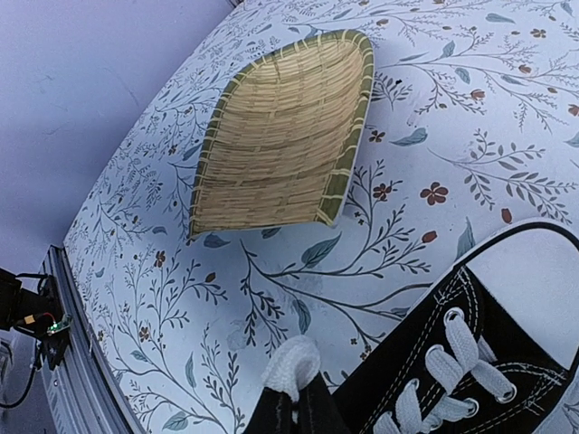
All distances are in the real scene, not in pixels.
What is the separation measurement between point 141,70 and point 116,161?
0.766 feet

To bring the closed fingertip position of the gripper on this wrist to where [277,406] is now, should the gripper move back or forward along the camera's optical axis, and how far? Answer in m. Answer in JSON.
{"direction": "back", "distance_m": 0.027}

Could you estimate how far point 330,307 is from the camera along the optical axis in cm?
18.1

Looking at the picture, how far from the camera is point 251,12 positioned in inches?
20.51

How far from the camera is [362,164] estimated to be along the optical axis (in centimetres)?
21.8

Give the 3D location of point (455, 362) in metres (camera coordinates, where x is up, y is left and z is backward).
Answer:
(-0.056, -0.062, -0.096)

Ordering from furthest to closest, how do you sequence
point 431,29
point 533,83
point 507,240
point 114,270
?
point 114,270
point 431,29
point 533,83
point 507,240

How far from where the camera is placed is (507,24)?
0.20 m

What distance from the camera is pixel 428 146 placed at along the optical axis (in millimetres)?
196

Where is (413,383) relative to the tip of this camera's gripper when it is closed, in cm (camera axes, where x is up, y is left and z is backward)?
(-1.5, -4.7, -1.0)

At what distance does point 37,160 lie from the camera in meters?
0.47

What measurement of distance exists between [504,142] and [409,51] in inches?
5.38

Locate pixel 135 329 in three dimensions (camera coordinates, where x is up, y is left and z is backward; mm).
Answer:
(-112, 153, -263)

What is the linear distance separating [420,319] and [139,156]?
45.3 centimetres

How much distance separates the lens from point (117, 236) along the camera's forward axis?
36.3 cm

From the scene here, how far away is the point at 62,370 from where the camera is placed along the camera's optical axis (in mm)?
306

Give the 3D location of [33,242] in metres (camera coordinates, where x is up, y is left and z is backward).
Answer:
(-0.059, 0.554, -0.504)

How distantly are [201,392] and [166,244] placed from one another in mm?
153

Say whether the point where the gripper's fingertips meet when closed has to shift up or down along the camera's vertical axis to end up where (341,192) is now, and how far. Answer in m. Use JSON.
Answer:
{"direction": "up", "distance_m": 0.065}

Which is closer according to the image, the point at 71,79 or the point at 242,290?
the point at 242,290

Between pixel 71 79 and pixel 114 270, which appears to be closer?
pixel 114 270

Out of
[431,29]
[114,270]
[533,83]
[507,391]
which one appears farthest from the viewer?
[114,270]

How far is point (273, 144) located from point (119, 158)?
37.3 cm

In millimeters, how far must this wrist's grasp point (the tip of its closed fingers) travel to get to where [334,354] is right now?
81

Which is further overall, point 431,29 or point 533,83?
point 431,29

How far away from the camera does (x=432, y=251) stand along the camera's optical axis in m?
0.16

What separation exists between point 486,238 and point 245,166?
0.19m
